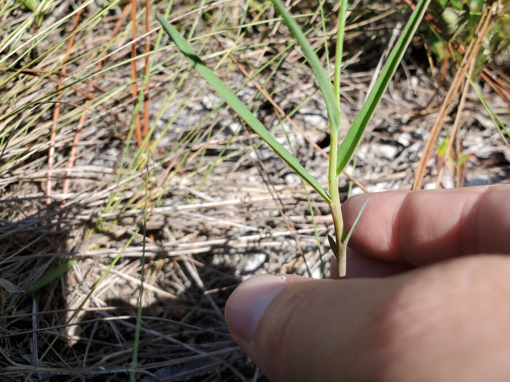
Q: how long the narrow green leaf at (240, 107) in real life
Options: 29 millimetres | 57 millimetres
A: 57 millimetres
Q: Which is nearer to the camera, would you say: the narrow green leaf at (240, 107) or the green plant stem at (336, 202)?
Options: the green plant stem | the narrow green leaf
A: the narrow green leaf
